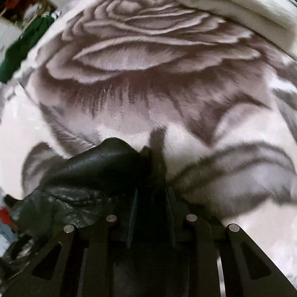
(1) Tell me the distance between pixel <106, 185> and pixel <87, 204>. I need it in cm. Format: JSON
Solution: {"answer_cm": 3.1}
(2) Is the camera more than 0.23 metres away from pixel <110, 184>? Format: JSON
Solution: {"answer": false}
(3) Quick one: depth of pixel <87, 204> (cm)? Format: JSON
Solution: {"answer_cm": 12.6}
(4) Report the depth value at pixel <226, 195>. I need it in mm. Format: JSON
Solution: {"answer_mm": 121}
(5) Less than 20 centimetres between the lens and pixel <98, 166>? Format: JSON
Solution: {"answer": true}
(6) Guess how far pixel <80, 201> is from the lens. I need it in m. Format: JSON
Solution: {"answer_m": 0.127}
